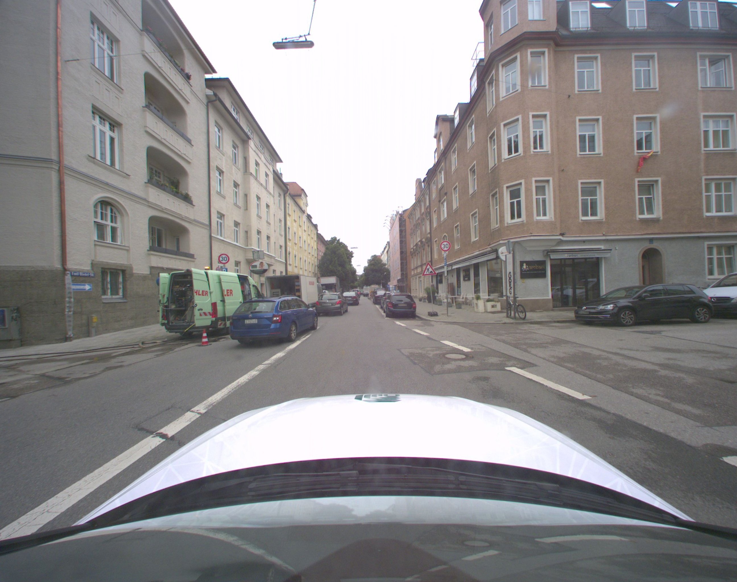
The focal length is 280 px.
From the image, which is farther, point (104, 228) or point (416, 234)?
point (416, 234)

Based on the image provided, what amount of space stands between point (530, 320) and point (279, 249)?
1285 inches

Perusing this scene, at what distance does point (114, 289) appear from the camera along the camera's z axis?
1288cm

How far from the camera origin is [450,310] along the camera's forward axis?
17.6m

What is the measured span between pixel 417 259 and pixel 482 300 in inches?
949

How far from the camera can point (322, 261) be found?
61.3 m

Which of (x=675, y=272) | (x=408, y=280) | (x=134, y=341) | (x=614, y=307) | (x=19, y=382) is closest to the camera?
(x=19, y=382)

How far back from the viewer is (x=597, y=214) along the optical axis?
14907mm

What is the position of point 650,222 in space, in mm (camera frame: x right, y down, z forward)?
(14649, -3513, 14614)

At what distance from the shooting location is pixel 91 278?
11.5 meters

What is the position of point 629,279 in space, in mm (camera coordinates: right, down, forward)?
(13492, -512, 14571)

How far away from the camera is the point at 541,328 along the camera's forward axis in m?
9.82

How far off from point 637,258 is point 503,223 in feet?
23.6

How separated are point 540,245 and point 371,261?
6637cm

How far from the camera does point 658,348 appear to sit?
6251mm

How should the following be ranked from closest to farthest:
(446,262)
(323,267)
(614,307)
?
(614,307), (446,262), (323,267)

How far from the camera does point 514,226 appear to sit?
1455 centimetres

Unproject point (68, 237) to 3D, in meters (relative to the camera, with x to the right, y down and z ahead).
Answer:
(-11.84, -2.00, 10.71)

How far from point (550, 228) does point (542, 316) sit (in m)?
4.73

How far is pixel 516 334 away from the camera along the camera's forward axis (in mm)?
8755

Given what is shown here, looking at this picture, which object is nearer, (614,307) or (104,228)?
(614,307)

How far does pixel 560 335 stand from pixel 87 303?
17573mm

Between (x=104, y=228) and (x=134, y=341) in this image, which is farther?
(x=104, y=228)
